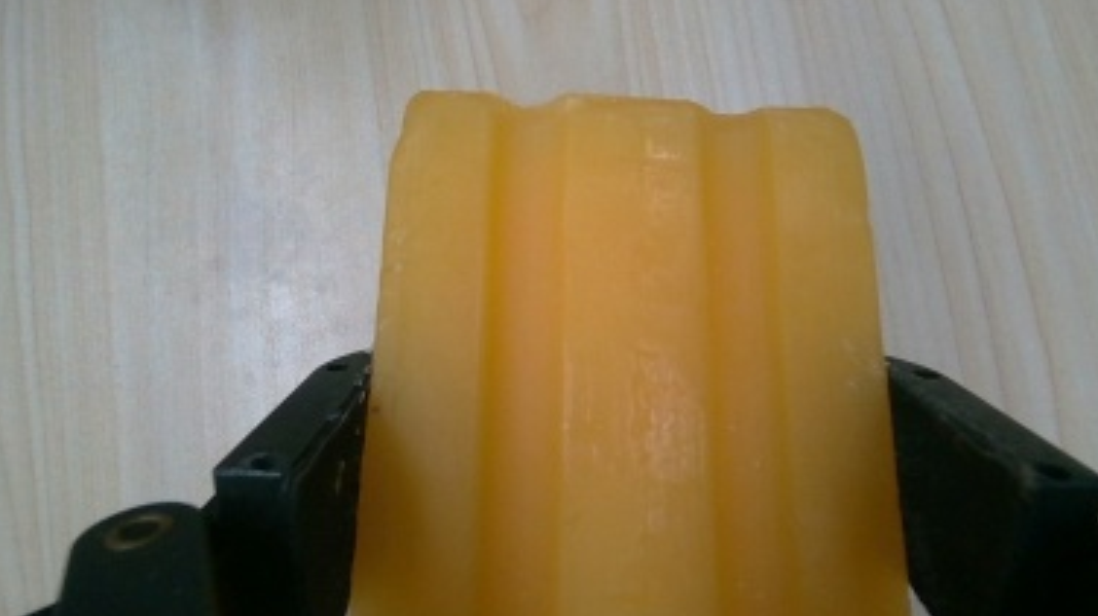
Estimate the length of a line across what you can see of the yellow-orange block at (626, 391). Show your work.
Actual span ~ 6.5 cm
Edge pixels: (375, 391), (883, 391)
Apparent span = 883 - 375 = 508 px
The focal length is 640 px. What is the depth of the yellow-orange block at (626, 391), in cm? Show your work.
Depth = focal length * actual span / apparent span = 640 * 6.5 / 508 = 8.2 cm
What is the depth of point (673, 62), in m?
0.193
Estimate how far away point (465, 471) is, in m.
0.078
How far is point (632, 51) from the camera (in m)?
0.193
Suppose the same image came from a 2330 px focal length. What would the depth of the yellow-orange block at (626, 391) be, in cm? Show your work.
Depth = focal length * actual span / apparent span = 2330 * 6.5 / 508 = 29.8 cm
